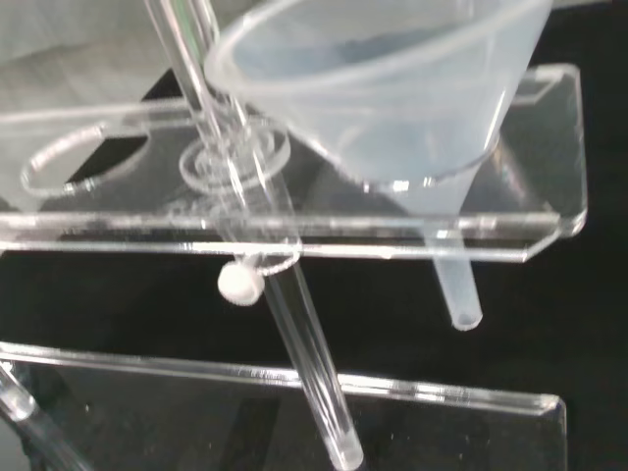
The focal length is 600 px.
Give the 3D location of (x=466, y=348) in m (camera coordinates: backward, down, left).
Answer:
(-0.337, 0.063, -0.084)

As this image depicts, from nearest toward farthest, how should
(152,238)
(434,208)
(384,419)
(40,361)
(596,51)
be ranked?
(434,208)
(152,238)
(384,419)
(40,361)
(596,51)

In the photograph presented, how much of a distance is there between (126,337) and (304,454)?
166 millimetres

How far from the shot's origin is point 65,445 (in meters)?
0.347

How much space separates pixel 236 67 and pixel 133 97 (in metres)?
1.116

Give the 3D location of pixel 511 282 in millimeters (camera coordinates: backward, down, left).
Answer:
(-369, 28, -119)

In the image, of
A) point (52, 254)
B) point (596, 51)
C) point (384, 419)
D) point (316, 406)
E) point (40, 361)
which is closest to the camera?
point (316, 406)

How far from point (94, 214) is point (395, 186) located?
3.46 inches

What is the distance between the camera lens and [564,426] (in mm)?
288

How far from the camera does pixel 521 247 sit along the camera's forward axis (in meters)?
0.136

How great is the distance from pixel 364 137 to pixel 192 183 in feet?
0.199

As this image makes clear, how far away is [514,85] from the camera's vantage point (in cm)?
14.3

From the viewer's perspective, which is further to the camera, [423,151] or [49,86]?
[49,86]

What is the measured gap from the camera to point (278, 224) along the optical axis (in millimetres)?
155

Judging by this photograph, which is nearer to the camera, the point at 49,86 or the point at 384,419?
the point at 384,419

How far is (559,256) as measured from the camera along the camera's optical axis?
0.376 meters

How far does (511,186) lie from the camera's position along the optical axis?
0.480 ft

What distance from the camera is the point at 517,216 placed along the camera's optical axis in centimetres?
13.7

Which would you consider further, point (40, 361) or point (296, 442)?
point (40, 361)

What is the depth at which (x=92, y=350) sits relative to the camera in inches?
16.01

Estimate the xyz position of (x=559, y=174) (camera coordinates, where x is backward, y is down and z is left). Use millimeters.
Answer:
(-145, -15, -58)

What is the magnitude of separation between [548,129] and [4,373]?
0.383 metres

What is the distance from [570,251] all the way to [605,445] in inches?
5.32
